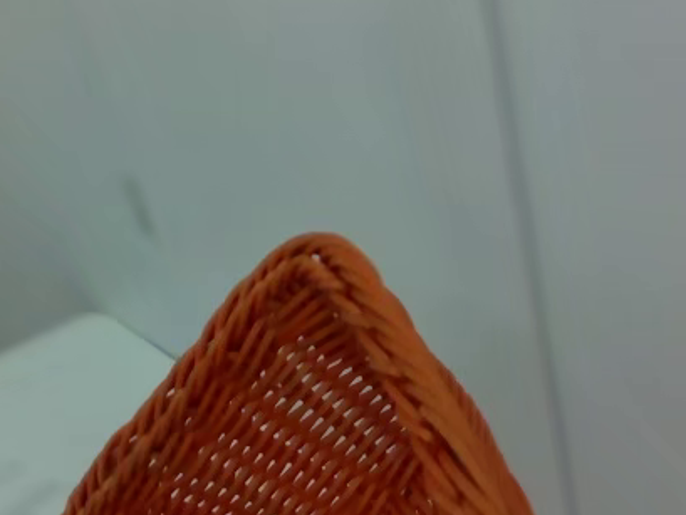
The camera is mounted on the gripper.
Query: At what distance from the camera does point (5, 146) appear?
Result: 88.7 cm
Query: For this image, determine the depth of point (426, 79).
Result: 38.2 cm
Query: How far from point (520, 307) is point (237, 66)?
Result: 19.4 cm
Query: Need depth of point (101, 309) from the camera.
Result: 88.8 cm
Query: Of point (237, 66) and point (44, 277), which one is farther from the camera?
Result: point (44, 277)
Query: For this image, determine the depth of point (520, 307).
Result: 39.5 cm
